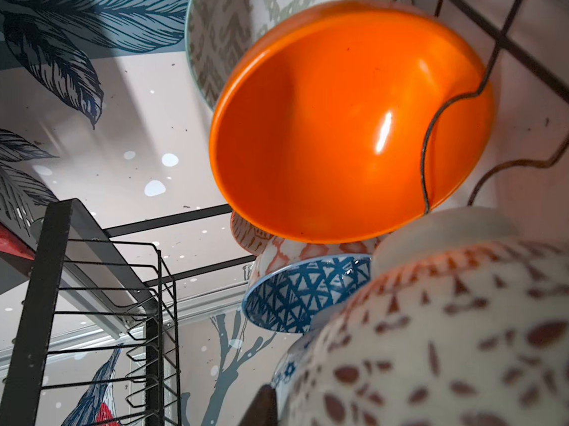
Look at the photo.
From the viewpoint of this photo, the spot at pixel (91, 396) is 0.747 m away.
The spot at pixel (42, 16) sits 0.363 m from the camera.
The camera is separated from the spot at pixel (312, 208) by 0.166 m.
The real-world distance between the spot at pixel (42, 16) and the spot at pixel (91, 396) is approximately 0.670 m.
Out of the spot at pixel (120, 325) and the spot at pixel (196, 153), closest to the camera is the spot at pixel (196, 153).
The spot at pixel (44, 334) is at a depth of 0.221 m.
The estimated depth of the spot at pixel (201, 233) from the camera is 0.662 m.
